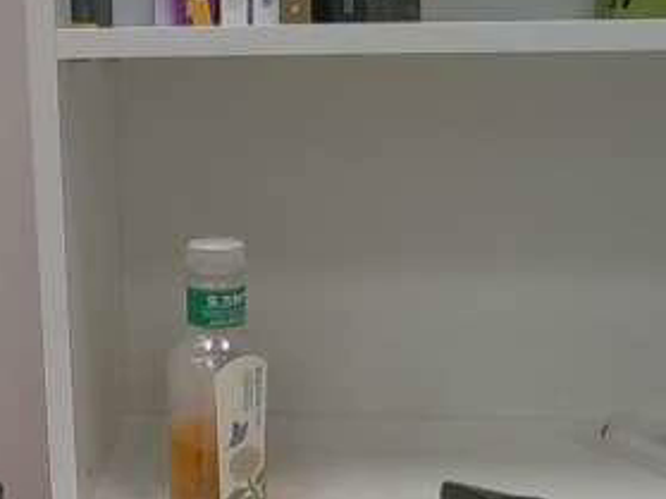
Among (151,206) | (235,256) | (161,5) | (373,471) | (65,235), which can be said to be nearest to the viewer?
(235,256)

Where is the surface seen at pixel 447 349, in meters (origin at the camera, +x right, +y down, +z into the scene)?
(0.101, 0.092, 0.879)

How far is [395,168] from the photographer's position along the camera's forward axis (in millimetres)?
843

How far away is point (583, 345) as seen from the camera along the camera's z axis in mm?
887

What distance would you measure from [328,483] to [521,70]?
0.382m

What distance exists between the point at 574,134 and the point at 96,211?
16.27 inches

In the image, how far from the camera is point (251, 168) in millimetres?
834

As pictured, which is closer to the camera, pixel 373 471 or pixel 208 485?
pixel 208 485

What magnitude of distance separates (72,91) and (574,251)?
0.469 meters

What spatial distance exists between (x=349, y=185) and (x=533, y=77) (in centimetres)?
17.7

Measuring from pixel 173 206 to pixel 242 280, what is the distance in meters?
0.217

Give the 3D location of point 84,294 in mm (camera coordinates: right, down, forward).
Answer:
(-178, 33, 658)

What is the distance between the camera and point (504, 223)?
86.0 cm

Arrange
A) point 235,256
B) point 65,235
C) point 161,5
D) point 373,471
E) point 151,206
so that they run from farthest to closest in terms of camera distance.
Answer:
1. point 151,206
2. point 373,471
3. point 161,5
4. point 65,235
5. point 235,256

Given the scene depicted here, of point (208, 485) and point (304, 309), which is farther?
point (304, 309)

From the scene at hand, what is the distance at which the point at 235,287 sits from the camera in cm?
63.8

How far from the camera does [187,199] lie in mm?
834

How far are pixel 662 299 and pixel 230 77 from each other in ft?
1.402

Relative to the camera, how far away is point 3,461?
87.6 cm

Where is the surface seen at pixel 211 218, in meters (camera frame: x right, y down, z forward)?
(-0.105, -0.026, 0.801)

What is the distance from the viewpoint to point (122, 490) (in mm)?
709

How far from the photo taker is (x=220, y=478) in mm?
641

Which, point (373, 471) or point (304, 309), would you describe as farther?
point (304, 309)
